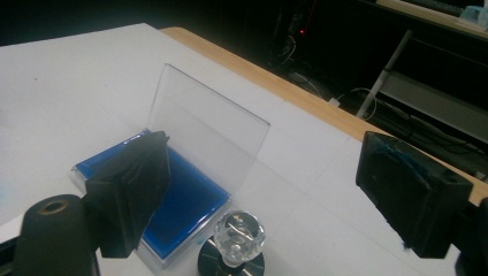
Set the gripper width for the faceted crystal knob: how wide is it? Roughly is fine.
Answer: About 3 centimetres, judging by the image.
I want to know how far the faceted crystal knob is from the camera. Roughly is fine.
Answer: About 16 centimetres from the camera.
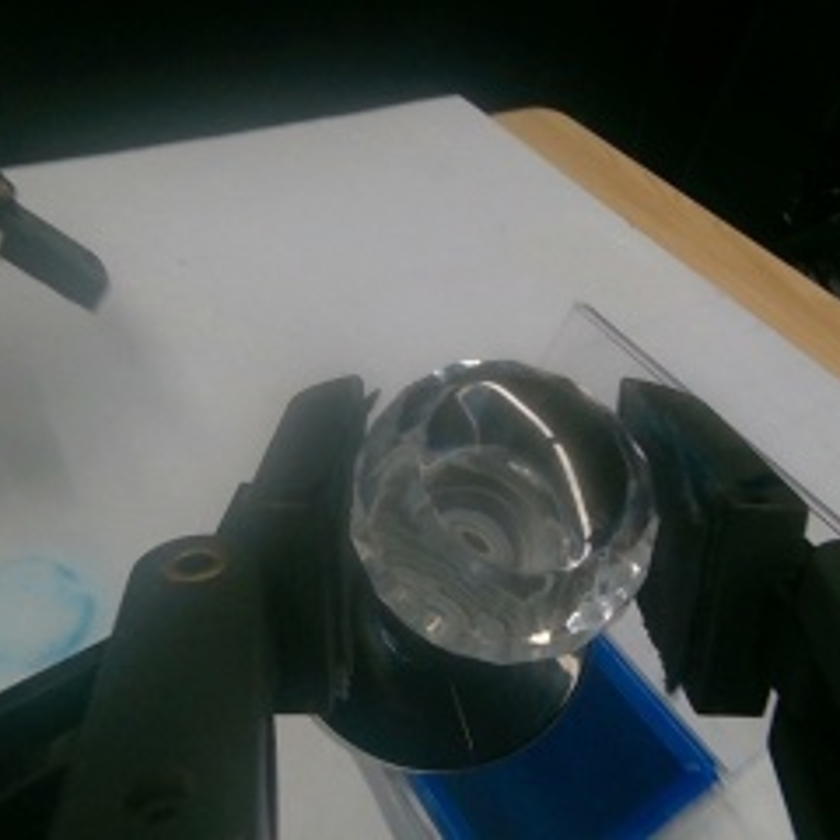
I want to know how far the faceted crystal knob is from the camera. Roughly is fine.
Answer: About 9 centimetres from the camera.
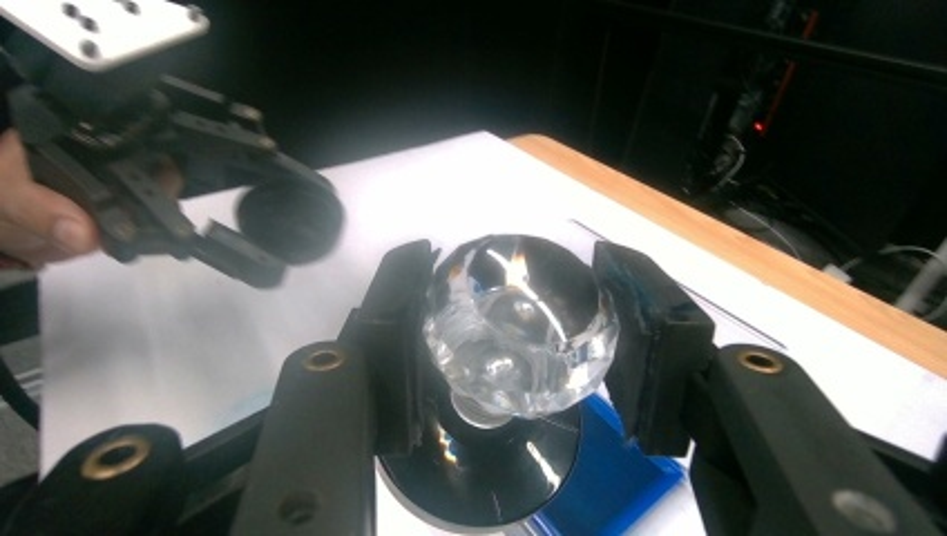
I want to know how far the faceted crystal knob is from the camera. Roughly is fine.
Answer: About 9 centimetres from the camera.
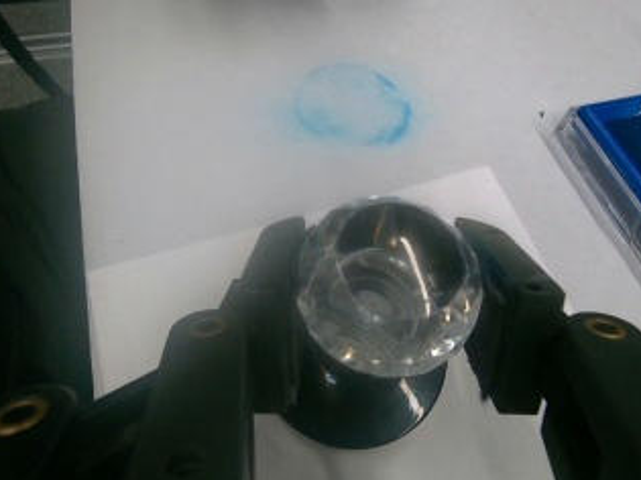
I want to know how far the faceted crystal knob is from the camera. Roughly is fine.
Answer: About 9 centimetres from the camera.
